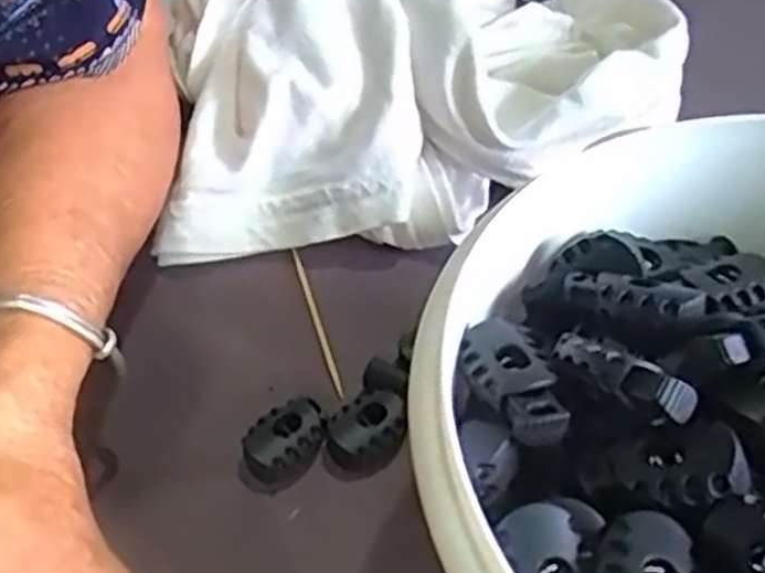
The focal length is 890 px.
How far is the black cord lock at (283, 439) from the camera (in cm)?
23.7
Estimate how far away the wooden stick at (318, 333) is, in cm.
27.5
